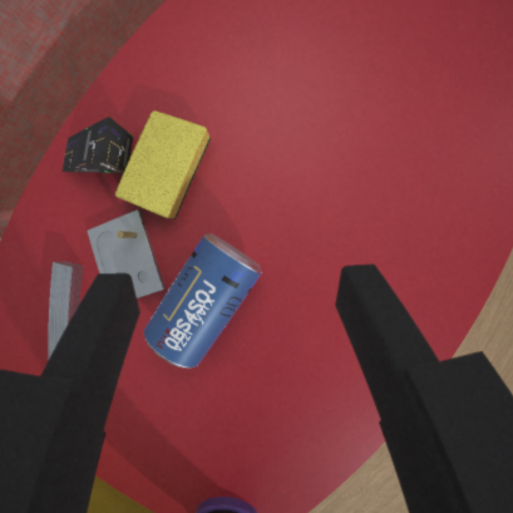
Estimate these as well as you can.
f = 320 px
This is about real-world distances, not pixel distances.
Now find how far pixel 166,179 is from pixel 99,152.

about 7.3 cm

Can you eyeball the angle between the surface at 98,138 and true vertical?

about 56°

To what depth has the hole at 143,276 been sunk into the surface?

about 0.4 cm

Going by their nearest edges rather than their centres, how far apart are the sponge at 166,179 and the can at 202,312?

about 4.1 cm

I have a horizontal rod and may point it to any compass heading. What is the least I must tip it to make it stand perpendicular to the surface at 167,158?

about 90°

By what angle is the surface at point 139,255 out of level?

about 0°

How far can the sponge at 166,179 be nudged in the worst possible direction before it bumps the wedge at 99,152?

about 1.1 cm

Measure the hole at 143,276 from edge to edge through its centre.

about 1.3 cm

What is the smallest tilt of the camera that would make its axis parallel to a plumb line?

about 3°

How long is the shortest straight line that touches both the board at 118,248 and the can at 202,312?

about 1.5 cm

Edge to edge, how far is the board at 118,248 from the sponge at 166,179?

about 0.5 cm

